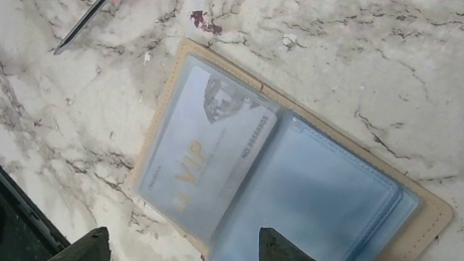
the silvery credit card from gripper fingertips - 0.079 metres
